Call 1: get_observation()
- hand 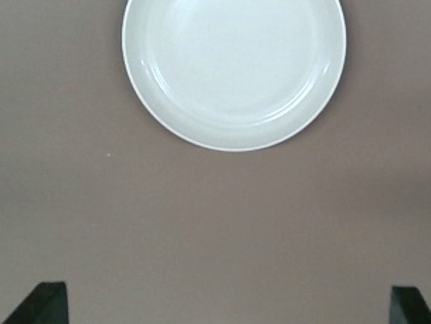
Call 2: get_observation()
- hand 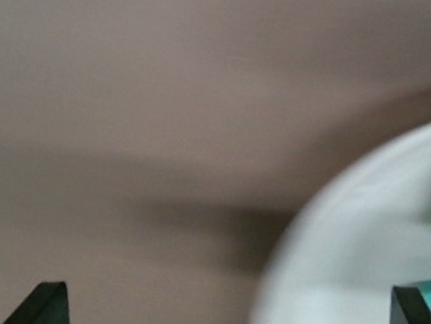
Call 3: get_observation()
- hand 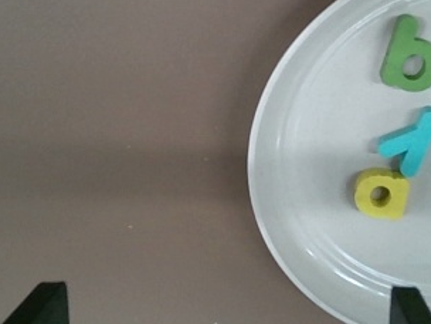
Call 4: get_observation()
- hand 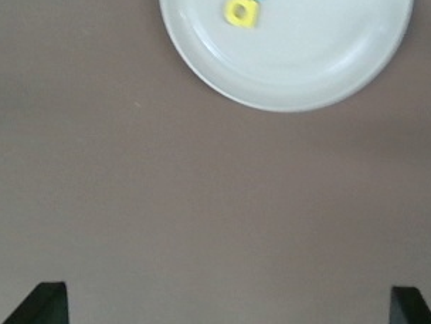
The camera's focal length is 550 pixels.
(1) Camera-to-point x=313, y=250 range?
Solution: approximately 55.2 cm
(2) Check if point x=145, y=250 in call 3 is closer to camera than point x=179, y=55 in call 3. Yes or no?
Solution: no
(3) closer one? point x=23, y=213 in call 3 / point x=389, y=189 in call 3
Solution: point x=389, y=189 in call 3
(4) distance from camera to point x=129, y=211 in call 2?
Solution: approximately 23.2 cm
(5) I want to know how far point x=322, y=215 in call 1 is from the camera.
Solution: approximately 54.7 cm
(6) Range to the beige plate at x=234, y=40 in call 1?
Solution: approximately 49.6 cm
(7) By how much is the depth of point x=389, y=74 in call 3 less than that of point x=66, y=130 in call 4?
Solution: 28.2 cm
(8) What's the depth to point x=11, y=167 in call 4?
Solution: approximately 54.5 cm
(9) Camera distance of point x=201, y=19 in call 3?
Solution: approximately 25.4 cm
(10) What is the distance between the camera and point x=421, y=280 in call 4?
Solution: approximately 55.5 cm
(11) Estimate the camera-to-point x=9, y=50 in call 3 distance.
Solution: approximately 27.9 cm
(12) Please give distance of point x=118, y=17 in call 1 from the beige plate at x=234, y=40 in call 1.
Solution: approximately 11.0 cm
